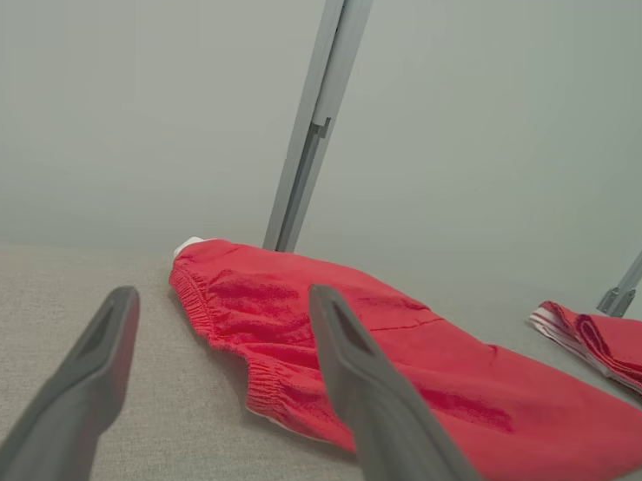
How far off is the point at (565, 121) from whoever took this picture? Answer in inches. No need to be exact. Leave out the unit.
37
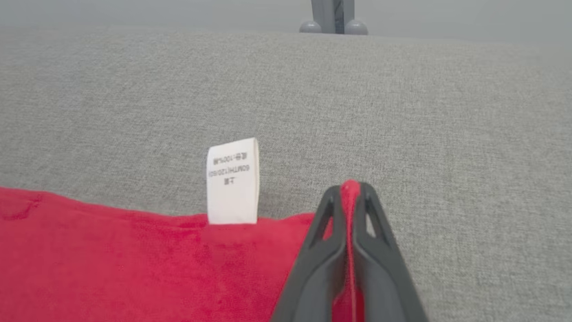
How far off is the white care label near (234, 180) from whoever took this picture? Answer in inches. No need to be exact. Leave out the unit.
5
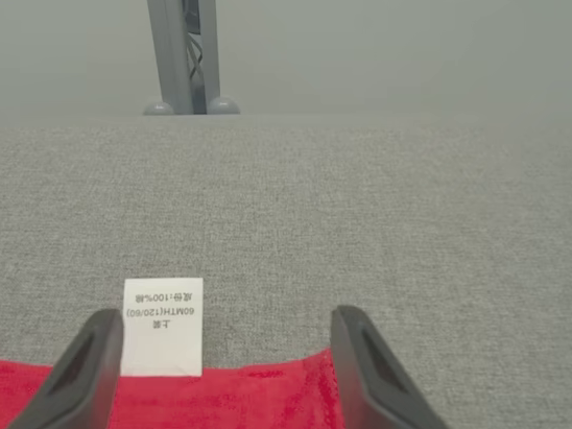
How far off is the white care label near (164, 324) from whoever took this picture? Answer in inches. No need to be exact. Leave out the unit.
6
